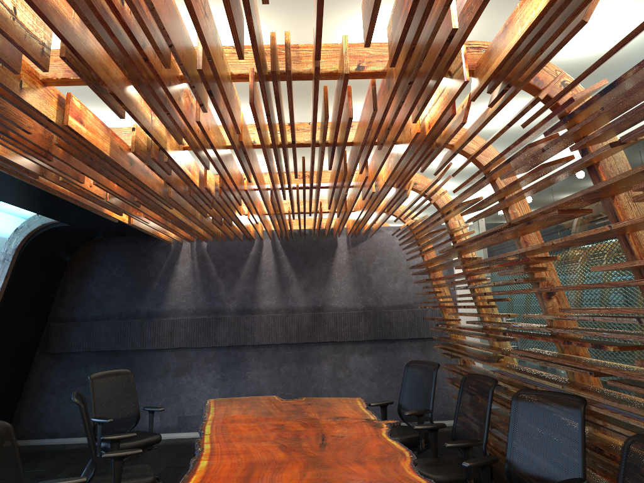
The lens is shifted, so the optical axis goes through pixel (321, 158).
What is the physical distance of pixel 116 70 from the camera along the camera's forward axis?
2.82m

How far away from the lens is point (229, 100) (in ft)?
9.80

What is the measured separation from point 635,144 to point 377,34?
2.45m

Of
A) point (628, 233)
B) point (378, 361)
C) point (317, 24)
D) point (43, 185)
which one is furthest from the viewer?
point (378, 361)

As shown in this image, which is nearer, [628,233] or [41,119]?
[628,233]

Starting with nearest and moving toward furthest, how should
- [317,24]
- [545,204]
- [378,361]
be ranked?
1. [317,24]
2. [545,204]
3. [378,361]

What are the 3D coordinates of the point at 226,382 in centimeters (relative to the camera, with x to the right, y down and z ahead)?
(-147, 346, 851)

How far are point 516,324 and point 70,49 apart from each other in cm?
382

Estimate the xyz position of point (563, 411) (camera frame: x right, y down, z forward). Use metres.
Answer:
(1.56, 1.64, 3.57)

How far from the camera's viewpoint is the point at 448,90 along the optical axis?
3106 mm

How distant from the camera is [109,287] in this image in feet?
29.0

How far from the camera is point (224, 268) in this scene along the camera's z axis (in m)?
8.96

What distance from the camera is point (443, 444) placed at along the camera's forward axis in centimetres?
732

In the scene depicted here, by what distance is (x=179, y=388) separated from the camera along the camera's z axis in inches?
334

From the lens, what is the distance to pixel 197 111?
327cm

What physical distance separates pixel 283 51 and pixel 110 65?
92 centimetres

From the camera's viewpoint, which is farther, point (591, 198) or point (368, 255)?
point (368, 255)

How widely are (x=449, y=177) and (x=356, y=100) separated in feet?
3.81

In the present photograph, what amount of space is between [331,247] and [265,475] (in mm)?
5660

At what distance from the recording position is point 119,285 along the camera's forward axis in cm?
884

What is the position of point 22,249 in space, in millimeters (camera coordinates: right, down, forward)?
(-4042, 1230, 7439)

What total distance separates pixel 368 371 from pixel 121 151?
238 inches
